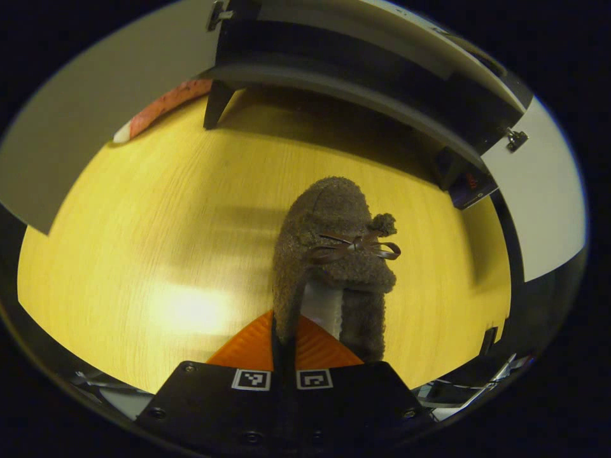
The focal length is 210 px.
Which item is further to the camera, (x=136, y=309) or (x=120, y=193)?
(x=120, y=193)

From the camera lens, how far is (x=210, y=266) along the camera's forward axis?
0.183m

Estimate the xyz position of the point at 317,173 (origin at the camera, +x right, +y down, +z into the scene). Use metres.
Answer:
(0.018, -0.086, 0.273)

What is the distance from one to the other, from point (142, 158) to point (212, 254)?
0.209m

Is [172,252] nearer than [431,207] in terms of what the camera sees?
Yes

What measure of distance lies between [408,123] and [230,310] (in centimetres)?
31.6

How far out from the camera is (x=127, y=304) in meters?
0.136

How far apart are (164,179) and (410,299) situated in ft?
1.206

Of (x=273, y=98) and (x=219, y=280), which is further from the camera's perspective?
(x=273, y=98)

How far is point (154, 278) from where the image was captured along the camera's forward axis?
0.521 ft

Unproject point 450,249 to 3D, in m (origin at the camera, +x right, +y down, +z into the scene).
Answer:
(0.257, 0.039, 0.292)

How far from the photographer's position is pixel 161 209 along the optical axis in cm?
19.1

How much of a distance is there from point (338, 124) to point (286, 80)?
0.201 meters

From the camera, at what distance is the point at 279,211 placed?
0.757 ft

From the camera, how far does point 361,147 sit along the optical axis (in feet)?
1.089

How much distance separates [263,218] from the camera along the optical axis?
0.222 meters

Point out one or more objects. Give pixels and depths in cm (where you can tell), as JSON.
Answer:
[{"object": "shoe cabinet", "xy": [359, 76]}, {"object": "wooden floor", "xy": [161, 222], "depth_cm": 18.5}, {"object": "brown fuzzy slipper", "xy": [335, 254]}, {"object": "small dark box", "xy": [470, 186]}]

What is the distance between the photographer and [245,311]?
0.569 feet
